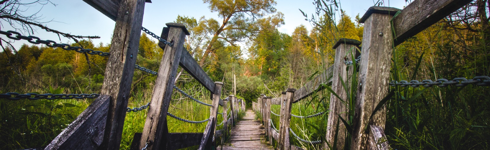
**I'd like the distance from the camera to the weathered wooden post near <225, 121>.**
Approximately 453.1 cm

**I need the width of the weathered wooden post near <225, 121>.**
Approximately 8.8 cm

